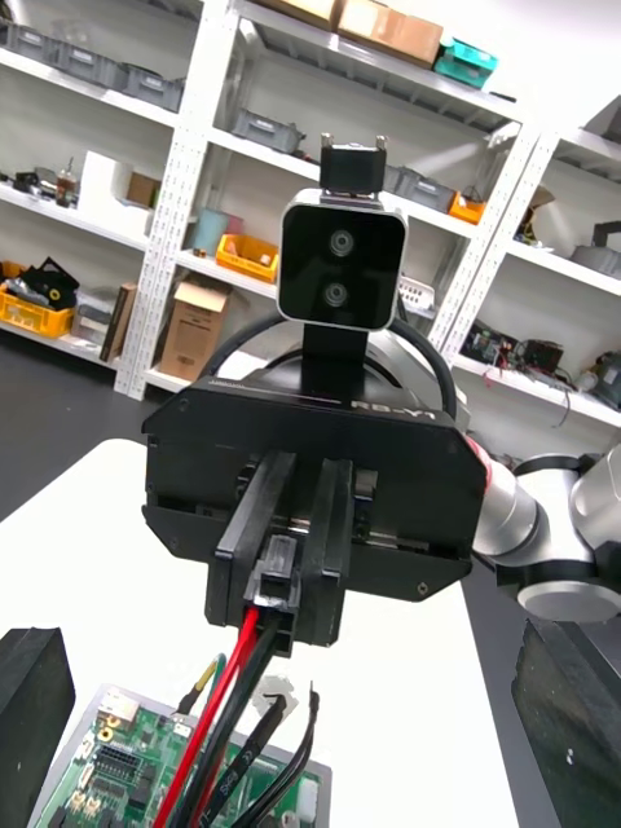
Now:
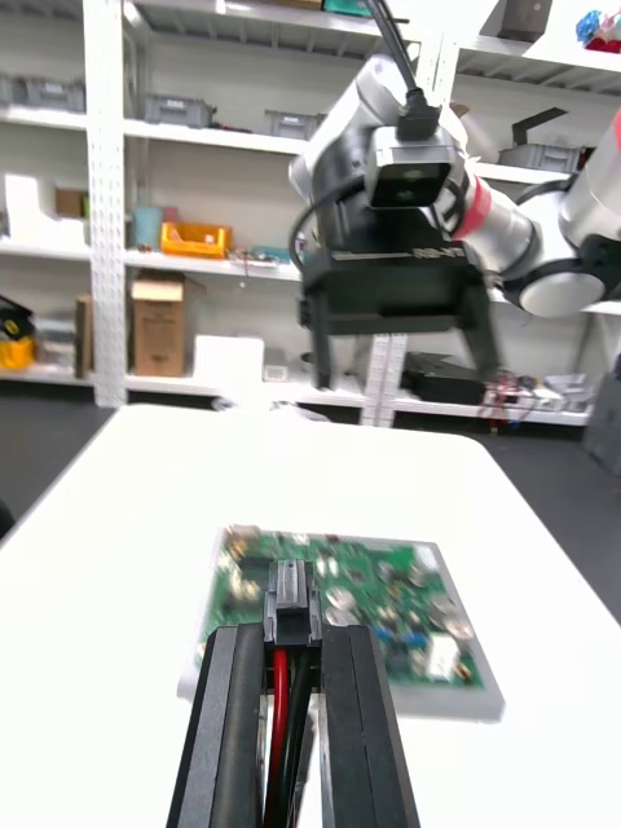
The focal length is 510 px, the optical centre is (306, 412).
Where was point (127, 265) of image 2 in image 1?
[178, 265]
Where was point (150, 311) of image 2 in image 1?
[189, 314]
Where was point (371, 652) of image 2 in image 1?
on the gripper
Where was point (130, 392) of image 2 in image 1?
[148, 386]
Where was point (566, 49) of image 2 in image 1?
out of view
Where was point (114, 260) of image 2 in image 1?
[167, 258]
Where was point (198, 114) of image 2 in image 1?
[285, 139]
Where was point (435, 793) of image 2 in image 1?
out of view
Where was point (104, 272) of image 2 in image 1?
[154, 266]
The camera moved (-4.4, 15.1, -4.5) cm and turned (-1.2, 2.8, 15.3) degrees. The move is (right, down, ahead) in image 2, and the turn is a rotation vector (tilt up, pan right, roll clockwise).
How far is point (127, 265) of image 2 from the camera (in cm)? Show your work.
Match in image 1: (178, 265)
Lens distortion: small
Without the rotation = (178, 265) rotated by (1.2, -2.8, -15.3) degrees = (114, 294)
Parallax in y = 294 - 265 = 29 px
Pixels from centre = 294 - 412 = -118 px
Depth = (focal length * move down - pixels from centre * move ahead) / parallax = (510 * 15.1 - (-118) * (-4.5)) / 29 = (7701 - 531) / 29 = 7170 / 29 = 247.2 cm
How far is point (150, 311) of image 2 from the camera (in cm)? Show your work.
Match in image 1: (189, 314)
Lens distortion: small
Without the rotation = (189, 314) rotated by (1.2, -2.8, -15.3) degrees = (139, 340)
Parallax in y = 340 - 311 = 29 px
Pixels from centre = 340 - 412 = -72 px
Depth = (focal length * move down - pixels from centre * move ahead) / parallax = (510 * 15.1 - (-72) * (-4.5)) / 29 = (7701 - 324) / 29 = 7377 / 29 = 254.4 cm
